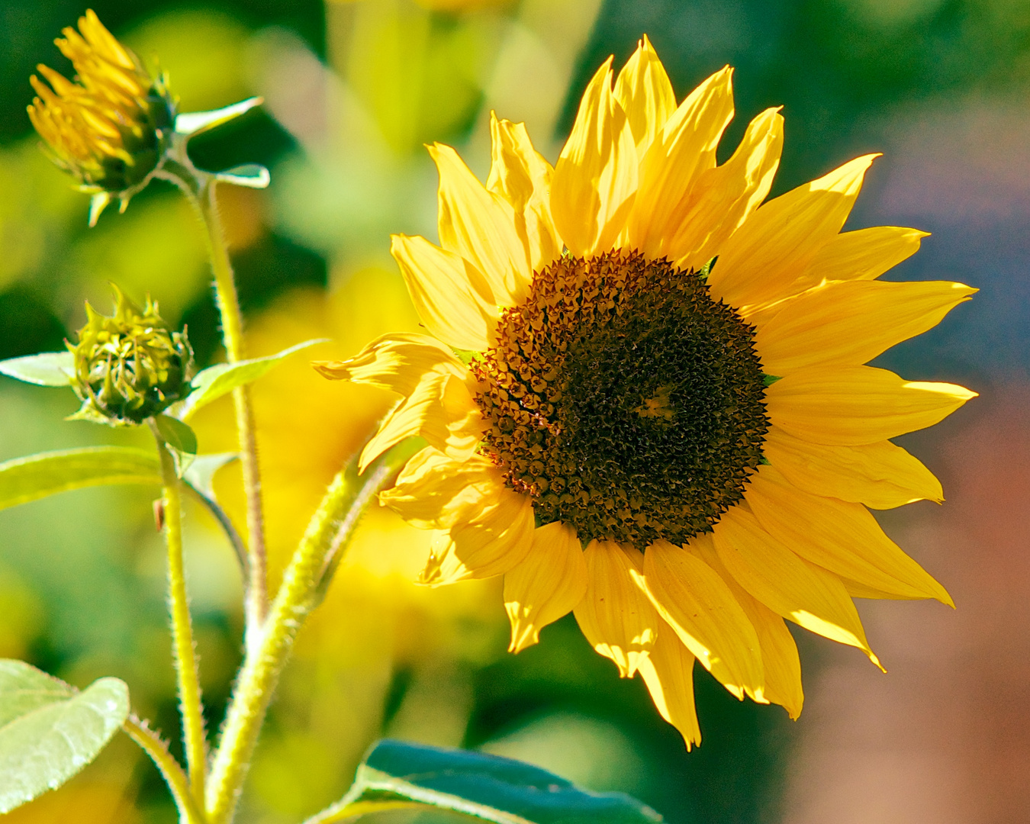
How far away from the viewer does the plant stem at <235, 350> sit? Report lengths in cm.
=> 28.2 centimeters
What's the length of the vector from the dark flower center at <623, 400> to the surface at <606, 249>? Report lengths in cm.
=> 3.2 centimeters
In three-dimensional space, how far apart are the plant stem at <235, 350> and the surface at <599, 275>? Report lengths in cm.
=> 7.7 centimeters
Find the depth of the sunflower at <661, 394>. Report lengths in cm.
=> 30.3 centimeters
What is the depth value of the dark flower center at <623, 400>? Report lengths in cm.
=> 29.6 centimeters
From where this photo was taken, how far away is the yellow petal at <852, 321>? Report lengths in cm.
=> 30.5 centimeters
